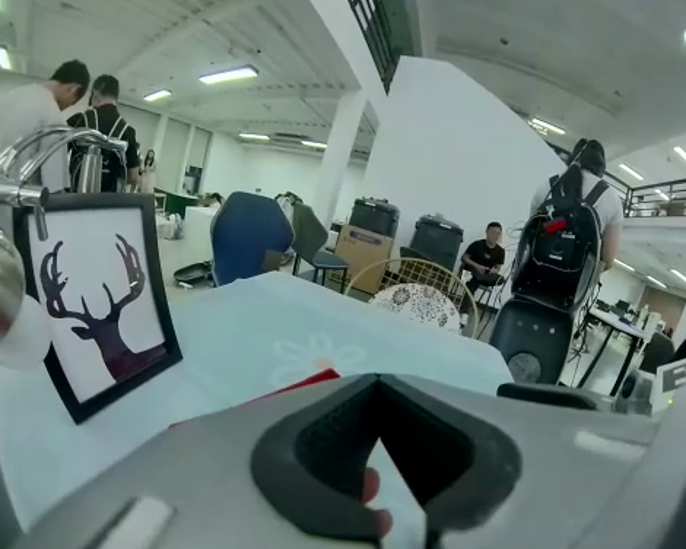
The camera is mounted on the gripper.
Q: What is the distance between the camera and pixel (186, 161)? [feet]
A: From the viewpoint of this photo, pixel (186, 161) is 14.1ft away.
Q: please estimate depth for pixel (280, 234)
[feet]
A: From where the picture was taken, pixel (280, 234) is about 3.8ft away.
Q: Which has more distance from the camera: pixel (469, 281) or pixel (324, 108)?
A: Between pixel (324, 108) and pixel (469, 281), the object deeper in the scene is pixel (324, 108).
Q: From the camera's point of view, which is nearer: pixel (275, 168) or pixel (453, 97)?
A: Between pixel (275, 168) and pixel (453, 97), the one closer to the camera is pixel (453, 97).
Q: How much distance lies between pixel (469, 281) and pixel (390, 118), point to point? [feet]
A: Taking depth into account, pixel (469, 281) and pixel (390, 118) are 8.5ft apart.
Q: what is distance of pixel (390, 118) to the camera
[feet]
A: Pixel (390, 118) has a depth from the camera of 9.2ft.
